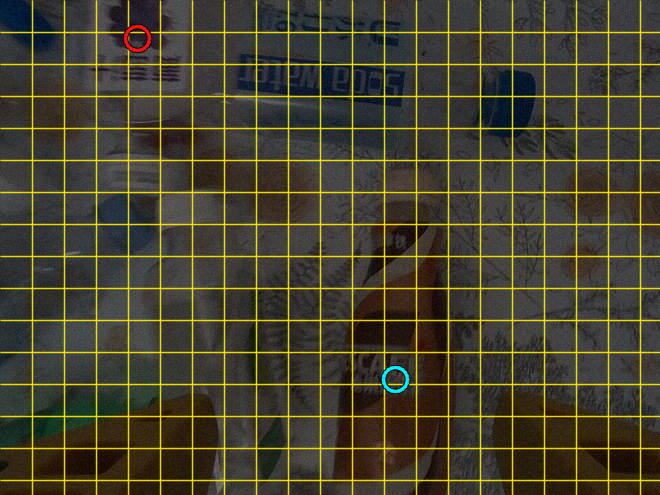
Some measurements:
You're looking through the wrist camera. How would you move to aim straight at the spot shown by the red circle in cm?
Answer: 10.8cm left and 7.5cm up, roughly.
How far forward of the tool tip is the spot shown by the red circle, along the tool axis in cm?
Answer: 17.2cm.
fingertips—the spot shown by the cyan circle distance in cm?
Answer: Something like 10.0cm.
